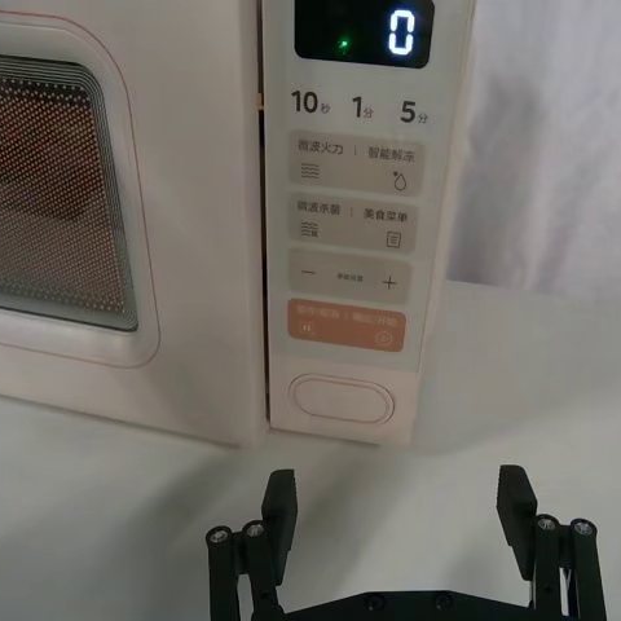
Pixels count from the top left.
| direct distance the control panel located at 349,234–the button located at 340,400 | 9.5 centimeters |
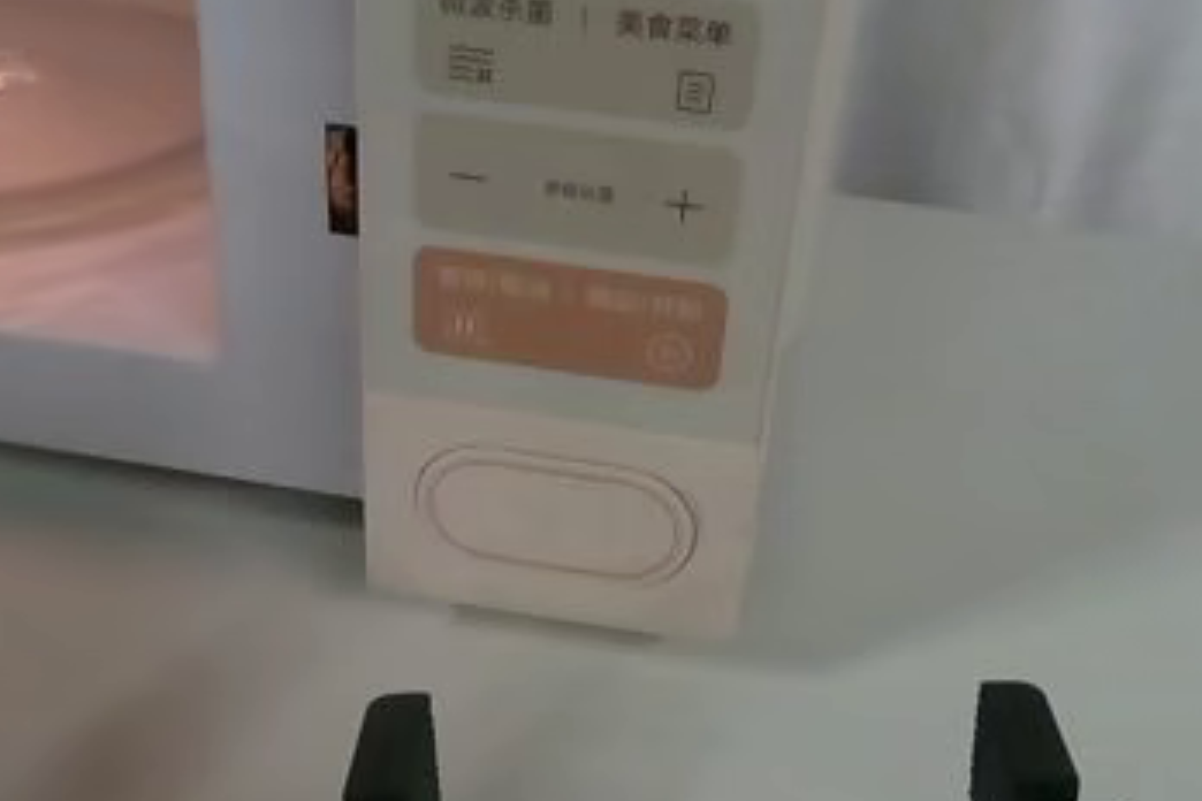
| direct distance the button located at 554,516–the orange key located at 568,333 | 4.4 centimeters |
